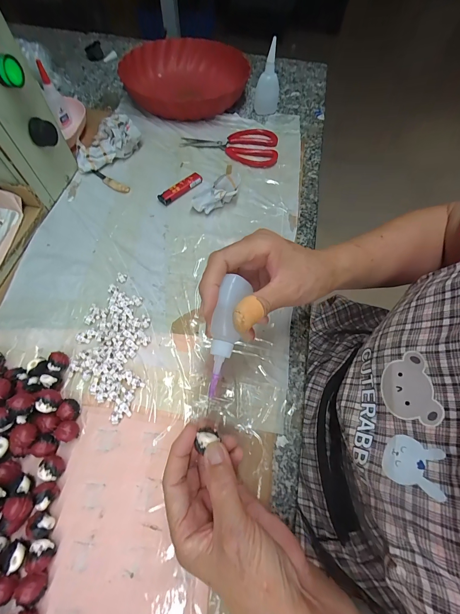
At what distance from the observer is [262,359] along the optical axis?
30.6cm

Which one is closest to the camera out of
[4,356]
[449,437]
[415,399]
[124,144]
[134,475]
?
[449,437]

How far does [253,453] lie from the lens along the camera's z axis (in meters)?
0.263

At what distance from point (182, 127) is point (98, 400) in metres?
0.484

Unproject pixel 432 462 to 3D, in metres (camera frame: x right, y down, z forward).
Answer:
(0.134, 0.103, 0.180)

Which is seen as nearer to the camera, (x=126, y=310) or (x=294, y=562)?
(x=294, y=562)

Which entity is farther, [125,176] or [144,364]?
[125,176]

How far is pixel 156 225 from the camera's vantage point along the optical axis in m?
0.387

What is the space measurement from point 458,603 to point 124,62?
815mm

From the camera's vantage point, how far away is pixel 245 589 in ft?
0.529

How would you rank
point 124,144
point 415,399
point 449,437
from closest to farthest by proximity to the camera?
point 449,437
point 415,399
point 124,144

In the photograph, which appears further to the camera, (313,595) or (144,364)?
(144,364)

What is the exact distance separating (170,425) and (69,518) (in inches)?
4.32

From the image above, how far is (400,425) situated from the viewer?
0.665 ft

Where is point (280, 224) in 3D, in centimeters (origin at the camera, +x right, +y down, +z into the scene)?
(7.4, -12.0, 39.8)

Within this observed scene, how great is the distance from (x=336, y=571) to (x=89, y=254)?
1.522ft

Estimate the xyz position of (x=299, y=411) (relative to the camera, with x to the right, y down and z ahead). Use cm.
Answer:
(7.3, 11.1, 28.8)

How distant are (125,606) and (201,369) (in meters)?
0.193

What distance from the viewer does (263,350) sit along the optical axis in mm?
310

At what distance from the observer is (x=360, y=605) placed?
0.632 ft

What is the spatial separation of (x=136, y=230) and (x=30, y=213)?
14.4 cm

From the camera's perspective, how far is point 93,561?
0.223 m

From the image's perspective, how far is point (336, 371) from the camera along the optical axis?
1.204ft
